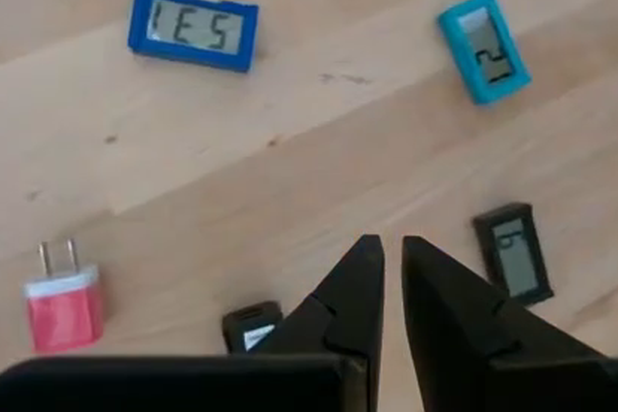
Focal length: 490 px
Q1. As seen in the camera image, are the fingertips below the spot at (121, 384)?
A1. no

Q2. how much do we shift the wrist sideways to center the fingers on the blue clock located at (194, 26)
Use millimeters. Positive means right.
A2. -89

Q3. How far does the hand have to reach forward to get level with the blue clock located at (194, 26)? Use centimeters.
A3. 16.3

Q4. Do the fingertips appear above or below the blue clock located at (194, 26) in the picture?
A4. below

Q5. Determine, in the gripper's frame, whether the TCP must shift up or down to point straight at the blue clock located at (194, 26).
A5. up

